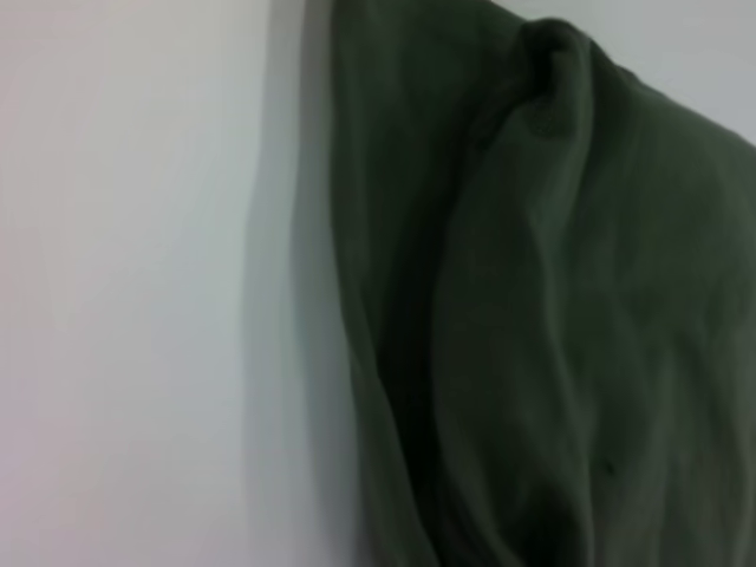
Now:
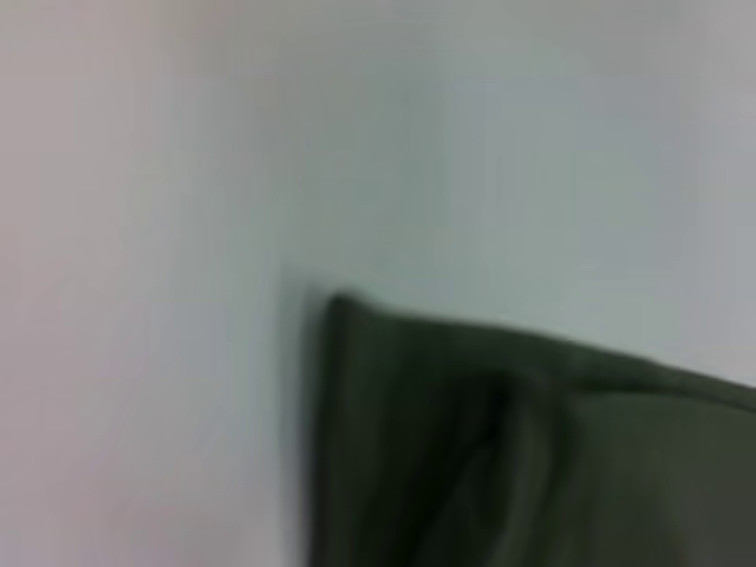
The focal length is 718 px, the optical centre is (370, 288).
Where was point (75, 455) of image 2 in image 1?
[73, 483]
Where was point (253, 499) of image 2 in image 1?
[281, 533]
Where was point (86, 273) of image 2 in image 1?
[94, 271]
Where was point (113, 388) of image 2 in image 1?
[121, 405]
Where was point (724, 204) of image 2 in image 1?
out of view
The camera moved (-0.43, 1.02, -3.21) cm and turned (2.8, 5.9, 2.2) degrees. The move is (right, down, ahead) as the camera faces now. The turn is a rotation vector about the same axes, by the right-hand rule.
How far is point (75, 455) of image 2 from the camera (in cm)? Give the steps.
Same point in image 1: (73, 483)
Lens distortion: small
With the camera's turn undone = (73, 483) rotated by (-2.8, -5.9, -2.2) degrees = (-14, 546)
Parallax in y = 546 − 455 = 91 px
Pixels from centre = 546 − 288 = 258 px
Depth = (focal length × move down − pixels from centre × move ahead) / parallax = (718 × 1.02 − 258 × (-3.21)) / 91 = (732.36 − (-828.18)) / 91 = 1560.54 / 91 = 17.1 cm
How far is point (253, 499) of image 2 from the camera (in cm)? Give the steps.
Same point in image 1: (281, 533)
Lens distortion: small
With the camera's turn undone = (281, 533) rotated by (-2.8, -5.9, -2.2) degrees = (213, 583)
Parallax in y = 583 − 499 = 84 px
Pixels from centre = 583 − 288 = 295 px
Depth = (focal length × move down − pixels from centre × move ahead) / parallax = (718 × 1.02 − 295 × (-3.21)) / 84 = (732.36 − (-946.95)) / 84 = 1679.31 / 84 = 20.0 cm
